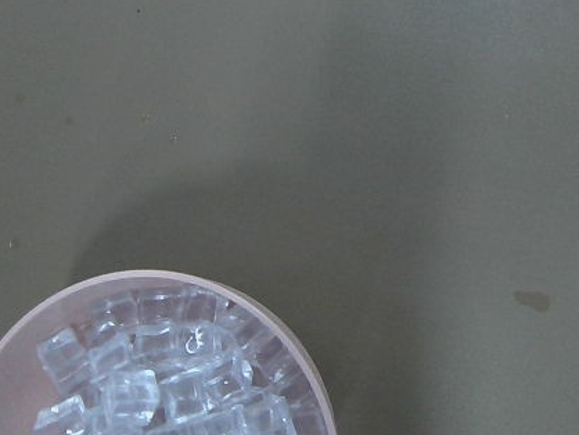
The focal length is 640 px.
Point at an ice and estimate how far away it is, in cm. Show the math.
Position in the image: (61, 353)
Edges: (50, 338), (80, 385)
Apparent size = √((80 - 50)² + (385 - 338)²) = 56 px
Real size ≈ 3.1 cm
Depth = focal length × real size / apparent size = 640 × 3.1 / 56 = 35.4 cm
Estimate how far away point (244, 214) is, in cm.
42.1
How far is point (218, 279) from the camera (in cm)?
41.8
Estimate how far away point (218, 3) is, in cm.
43.8
